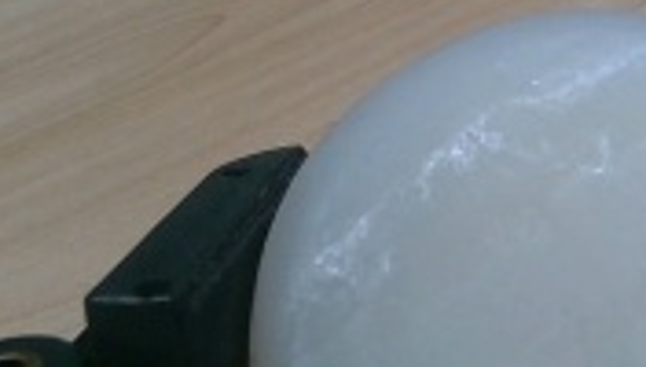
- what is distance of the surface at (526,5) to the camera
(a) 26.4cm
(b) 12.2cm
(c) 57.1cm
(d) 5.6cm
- (a) 26.4cm
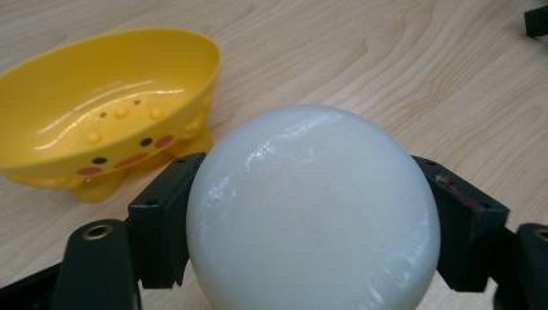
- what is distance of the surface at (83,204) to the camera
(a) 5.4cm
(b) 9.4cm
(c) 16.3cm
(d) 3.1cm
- (c) 16.3cm
